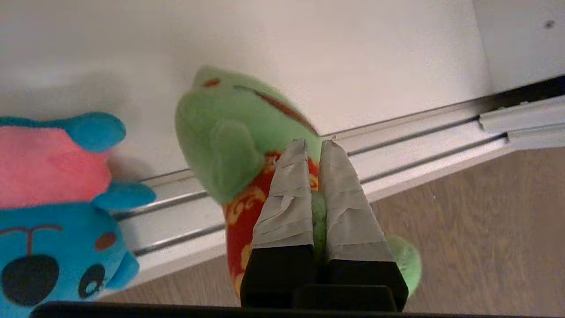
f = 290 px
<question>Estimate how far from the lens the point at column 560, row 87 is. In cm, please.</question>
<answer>40.8</answer>
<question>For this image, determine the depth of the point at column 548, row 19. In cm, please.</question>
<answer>40.4</answer>
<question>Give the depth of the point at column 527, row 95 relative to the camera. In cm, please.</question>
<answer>45.5</answer>
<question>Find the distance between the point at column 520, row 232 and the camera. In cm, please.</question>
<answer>66.9</answer>
